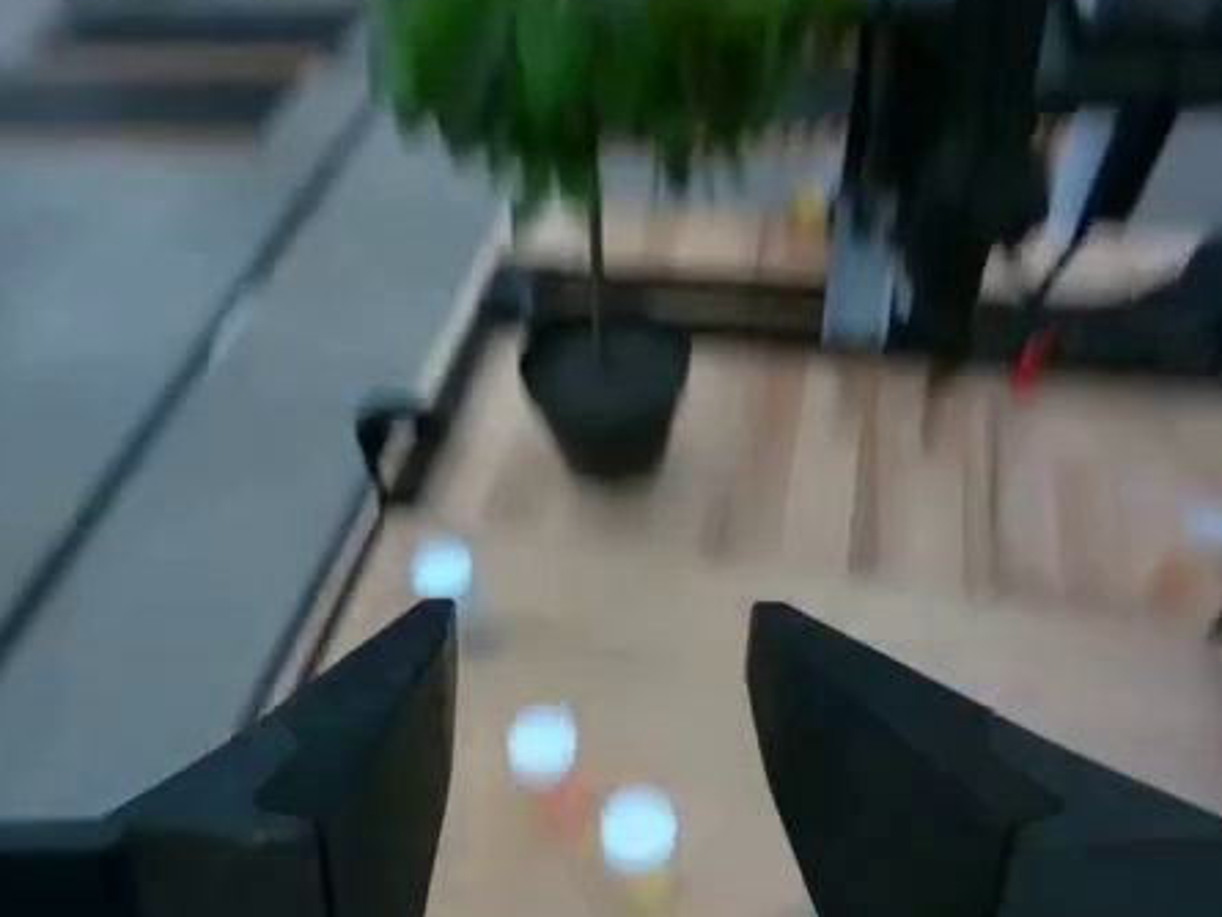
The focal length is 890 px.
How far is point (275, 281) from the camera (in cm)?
237.2
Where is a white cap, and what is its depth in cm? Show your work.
Pixel: (635, 808)
Edges: (638, 786), (638, 874)
Apparent size = 874 - 786 = 88 px
Actual size: about 2.9 cm
Depth = focal length * actual size / apparent size = 890 * 2.9 / 88 = 29.3 cm
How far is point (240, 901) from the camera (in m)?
0.046
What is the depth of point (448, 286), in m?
2.244
